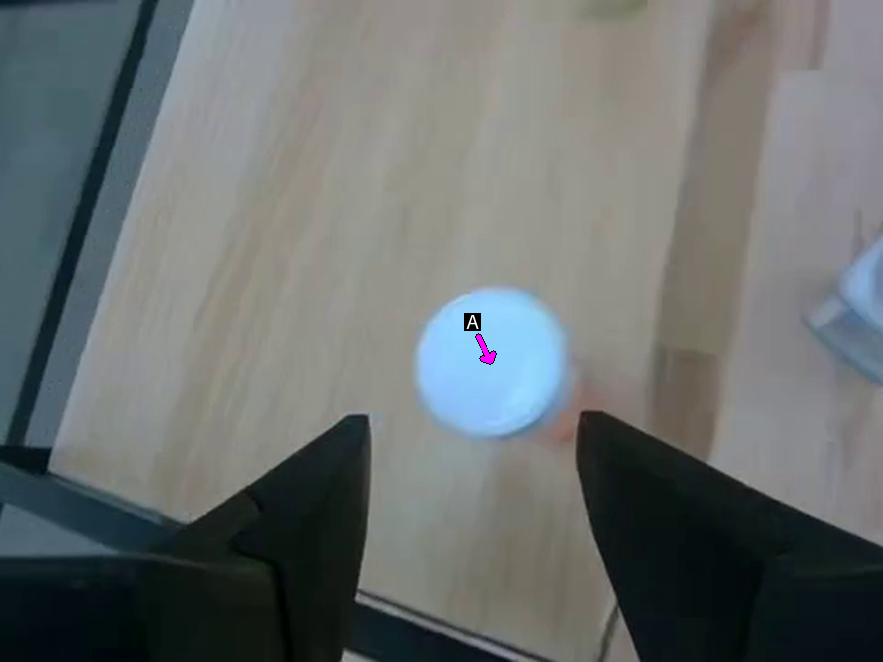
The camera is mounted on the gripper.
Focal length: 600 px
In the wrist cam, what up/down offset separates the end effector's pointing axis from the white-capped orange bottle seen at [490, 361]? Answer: Up: 1.6 cm
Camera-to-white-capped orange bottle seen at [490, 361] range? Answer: 10.3 cm
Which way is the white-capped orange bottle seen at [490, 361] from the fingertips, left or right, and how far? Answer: Right: 0.2 cm
